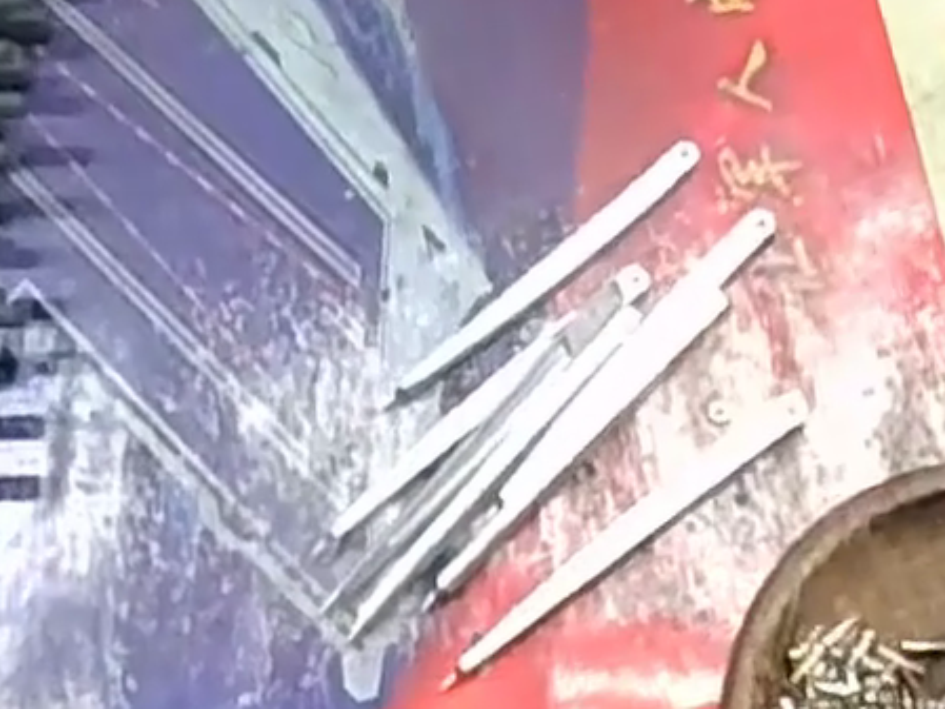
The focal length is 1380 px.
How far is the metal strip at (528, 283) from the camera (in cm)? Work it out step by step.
Endpoints: (406, 395), (698, 146)
Actual span ≈ 8.9 cm
Span in pixels = √((698 - 406)² + (395 - 146)²) = 384 px
Depth = focal length × actual span / span in pixels = 1380 × 8.9 / 384 = 32.0 cm
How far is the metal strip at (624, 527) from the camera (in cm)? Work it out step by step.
Endpoints: (446, 675), (805, 402)
Actual span ≈ 9.5 cm
Span in pixels = √((805 - 446)² + (675 - 402)²) = 451 px
Depth = focal length × actual span / span in pixels = 1380 × 9.5 / 451 = 29.1 cm
